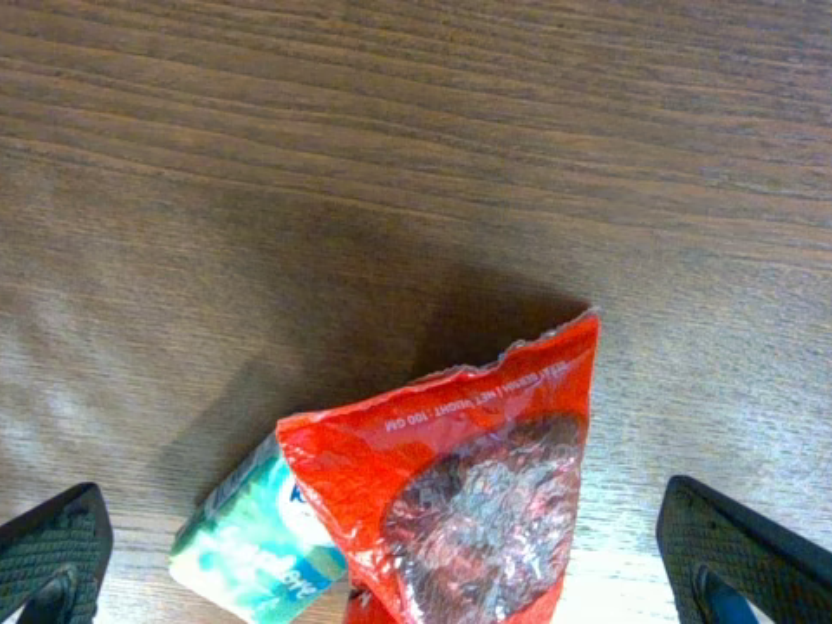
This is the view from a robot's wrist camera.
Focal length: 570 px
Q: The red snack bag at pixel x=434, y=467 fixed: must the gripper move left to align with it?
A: No.
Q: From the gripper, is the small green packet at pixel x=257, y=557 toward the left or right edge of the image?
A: Left.
